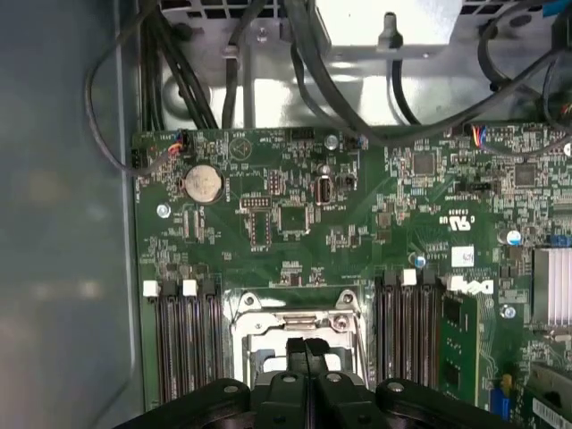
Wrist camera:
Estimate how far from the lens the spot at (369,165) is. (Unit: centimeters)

19.8 centimeters.

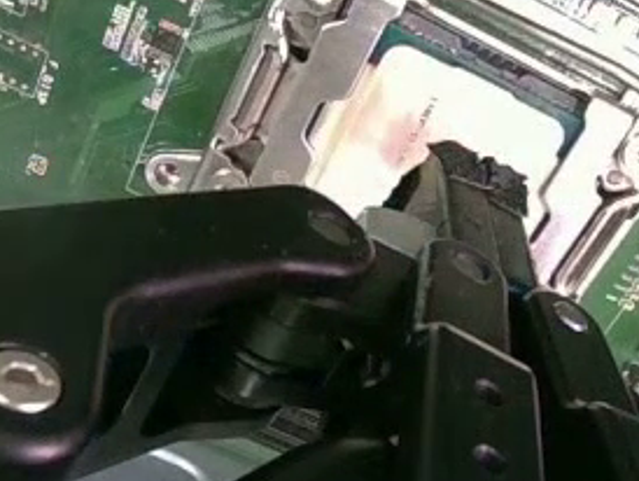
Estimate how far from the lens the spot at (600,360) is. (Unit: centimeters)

11.5 centimeters.

